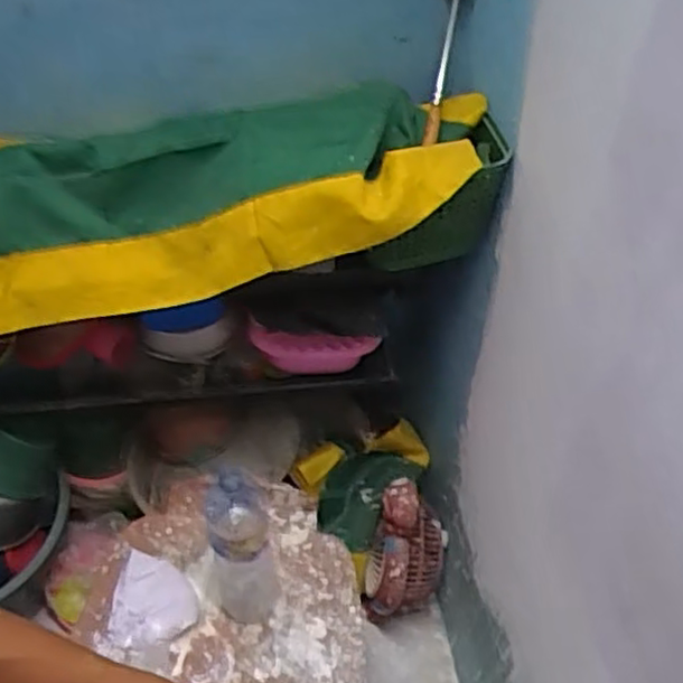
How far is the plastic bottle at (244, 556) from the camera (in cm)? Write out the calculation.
Edge pixels: (229, 469), (249, 624)
True size ≈ 22.0 cm
Size in pixels = √((249 − 229)² + (624 − 469)²) = 156 px
Focal length ≈ 780 px
Depth = focal length × true size / size in pixels = 780 × 22.0 / 156 = 110.0 cm
